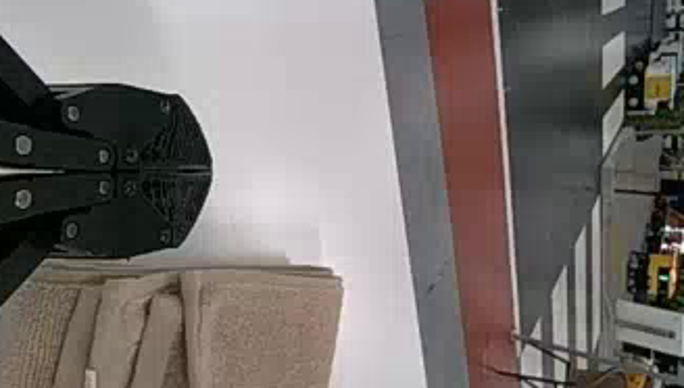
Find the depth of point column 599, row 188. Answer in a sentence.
In this image, the depth of point column 599, row 188 is roughly 19.8 feet.
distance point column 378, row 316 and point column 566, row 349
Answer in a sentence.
Taking depth into account, point column 378, row 316 and point column 566, row 349 are 10.6 feet apart.
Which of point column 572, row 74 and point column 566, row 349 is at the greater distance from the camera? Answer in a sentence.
Depth comparison of point column 572, row 74 and point column 566, row 349: the farther is point column 572, row 74.
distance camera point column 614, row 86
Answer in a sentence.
Looking through the camera, point column 614, row 86 is about 21.5 feet away.
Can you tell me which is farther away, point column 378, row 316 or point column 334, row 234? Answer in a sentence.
Looking at point column 378, row 316 and point column 334, row 234, the one further back is point column 378, row 316.
